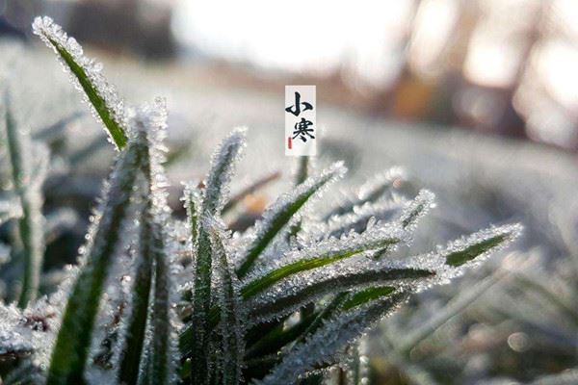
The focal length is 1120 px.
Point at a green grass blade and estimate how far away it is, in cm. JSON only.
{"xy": [141, 281], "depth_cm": 17.1}
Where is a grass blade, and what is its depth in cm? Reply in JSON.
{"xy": [205, 251], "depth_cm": 19.0}
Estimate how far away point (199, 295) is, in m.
0.189
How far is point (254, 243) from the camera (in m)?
0.203
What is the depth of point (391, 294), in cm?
19.4
